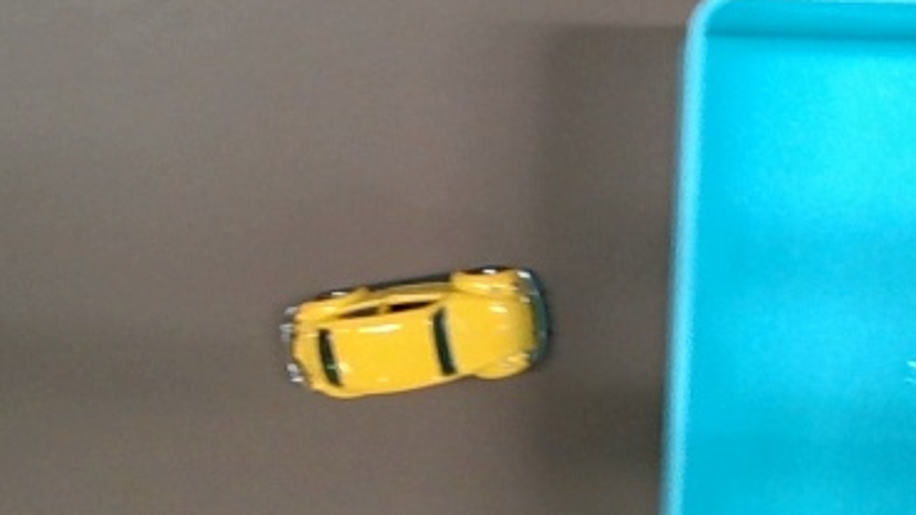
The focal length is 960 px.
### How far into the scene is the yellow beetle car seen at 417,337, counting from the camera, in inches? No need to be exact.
16 in

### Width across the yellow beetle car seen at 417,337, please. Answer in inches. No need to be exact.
2 in

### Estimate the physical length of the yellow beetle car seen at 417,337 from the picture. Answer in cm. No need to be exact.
11 cm

